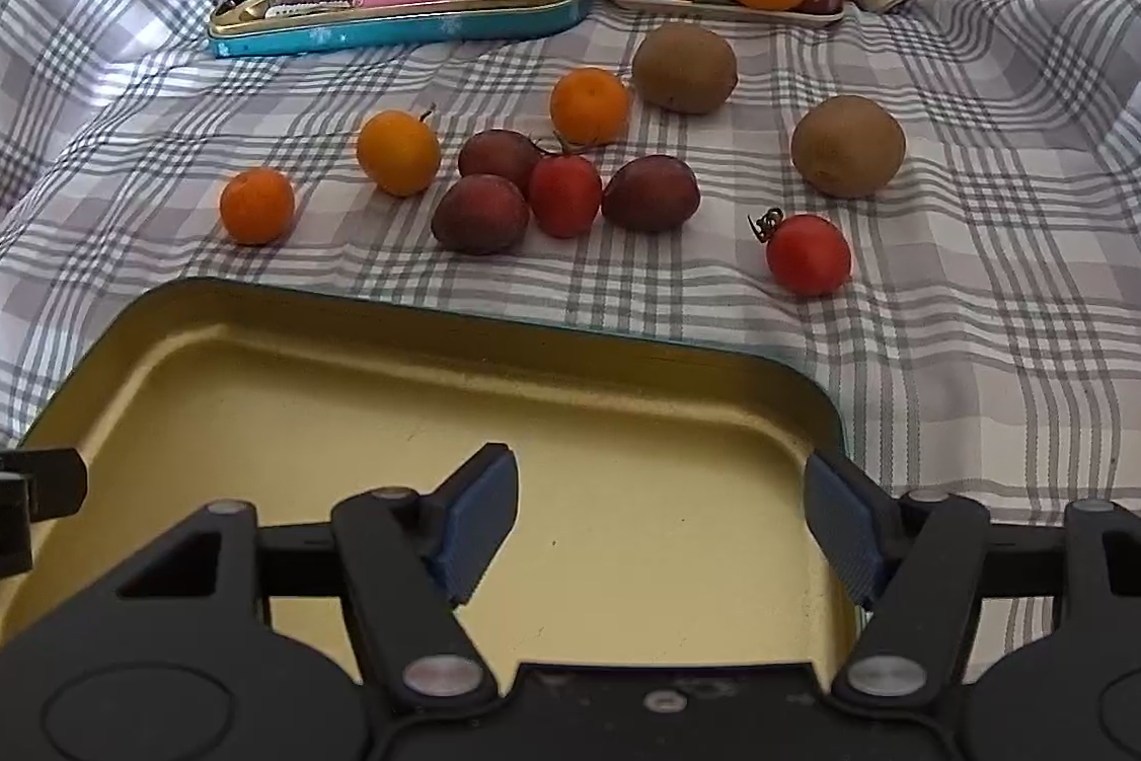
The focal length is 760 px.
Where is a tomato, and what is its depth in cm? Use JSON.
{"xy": [811, 261], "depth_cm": 31.1}
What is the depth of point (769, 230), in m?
0.322
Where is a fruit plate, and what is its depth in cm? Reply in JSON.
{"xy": [636, 5], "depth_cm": 53.5}
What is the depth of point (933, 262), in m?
0.335
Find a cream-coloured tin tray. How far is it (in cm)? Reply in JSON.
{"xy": [659, 540], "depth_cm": 25.8}
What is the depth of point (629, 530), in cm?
26.0
